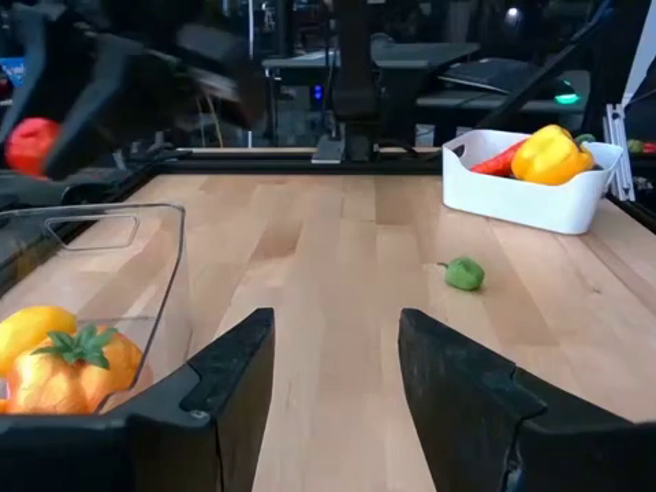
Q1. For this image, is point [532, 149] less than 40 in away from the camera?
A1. yes

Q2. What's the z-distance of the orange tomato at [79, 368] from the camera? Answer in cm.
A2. 25.1 cm

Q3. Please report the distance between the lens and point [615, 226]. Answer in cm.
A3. 57.8 cm

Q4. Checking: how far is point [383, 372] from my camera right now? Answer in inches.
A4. 13.4 in

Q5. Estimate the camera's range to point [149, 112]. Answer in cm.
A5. 23.6 cm

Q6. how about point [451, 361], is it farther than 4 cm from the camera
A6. yes

